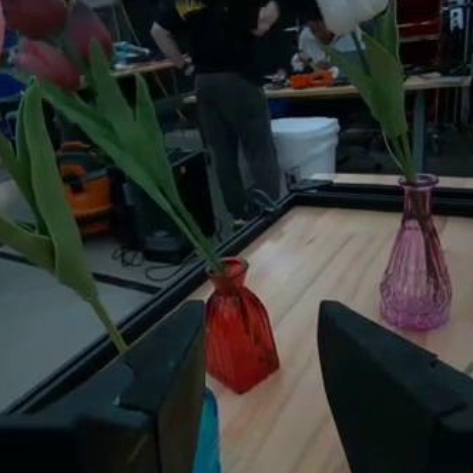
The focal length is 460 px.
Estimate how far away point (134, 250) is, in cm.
276.5
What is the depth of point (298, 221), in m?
0.740
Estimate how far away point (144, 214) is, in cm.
256.8
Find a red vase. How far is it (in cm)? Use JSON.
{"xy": [241, 349], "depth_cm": 39.9}
